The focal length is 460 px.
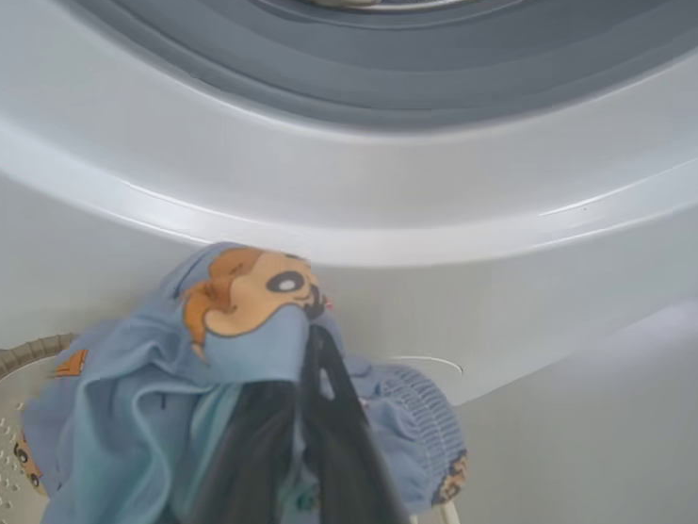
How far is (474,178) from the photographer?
0.22 meters

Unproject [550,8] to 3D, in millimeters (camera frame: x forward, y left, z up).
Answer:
(213, -91, 115)

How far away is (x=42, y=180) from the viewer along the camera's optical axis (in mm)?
183

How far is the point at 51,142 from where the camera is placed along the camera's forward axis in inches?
7.11

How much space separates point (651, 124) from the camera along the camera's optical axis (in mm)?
205

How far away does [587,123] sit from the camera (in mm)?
206

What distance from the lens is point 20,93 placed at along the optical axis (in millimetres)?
163

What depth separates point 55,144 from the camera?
7.15 inches

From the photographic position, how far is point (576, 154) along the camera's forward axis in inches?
8.50
